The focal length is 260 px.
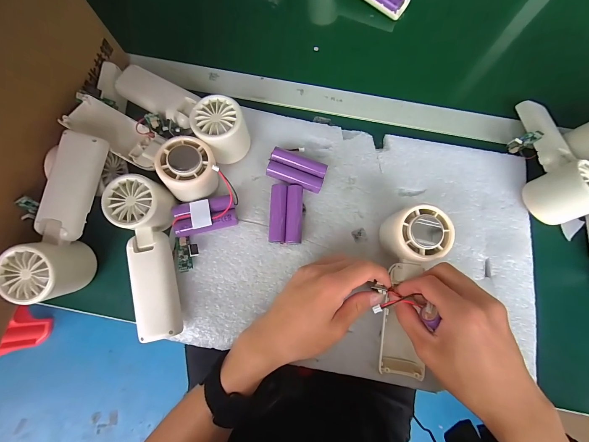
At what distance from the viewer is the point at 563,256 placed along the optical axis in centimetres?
30.0

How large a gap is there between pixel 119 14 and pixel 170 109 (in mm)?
918

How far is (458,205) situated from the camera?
12.08 inches

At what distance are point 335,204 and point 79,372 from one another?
45.92 inches

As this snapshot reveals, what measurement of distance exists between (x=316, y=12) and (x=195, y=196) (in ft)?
1.35

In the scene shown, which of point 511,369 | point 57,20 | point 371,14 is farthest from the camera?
point 371,14

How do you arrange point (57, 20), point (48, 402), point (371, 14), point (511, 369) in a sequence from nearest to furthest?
point (511, 369) < point (57, 20) < point (371, 14) < point (48, 402)

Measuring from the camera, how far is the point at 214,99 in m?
0.27

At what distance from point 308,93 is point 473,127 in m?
0.22

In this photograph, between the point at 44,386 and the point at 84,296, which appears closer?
the point at 84,296

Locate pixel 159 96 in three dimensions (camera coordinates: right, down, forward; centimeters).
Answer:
(-15.1, -14.0, 29.0)

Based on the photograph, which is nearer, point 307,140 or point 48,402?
point 307,140

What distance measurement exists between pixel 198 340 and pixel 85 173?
201 mm

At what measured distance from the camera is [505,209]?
306 millimetres

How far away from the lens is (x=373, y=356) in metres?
0.26

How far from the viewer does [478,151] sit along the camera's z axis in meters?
0.33

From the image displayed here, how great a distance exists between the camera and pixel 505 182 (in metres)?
0.32

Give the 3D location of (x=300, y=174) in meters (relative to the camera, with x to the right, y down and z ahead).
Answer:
(0.007, -0.053, 0.299)

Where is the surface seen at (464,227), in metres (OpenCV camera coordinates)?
(0.197, 0.008, 0.300)

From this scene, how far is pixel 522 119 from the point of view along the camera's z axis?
1.092 feet

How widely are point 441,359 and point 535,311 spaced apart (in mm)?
157

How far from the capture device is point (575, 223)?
1.022 ft

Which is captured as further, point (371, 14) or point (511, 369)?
point (371, 14)
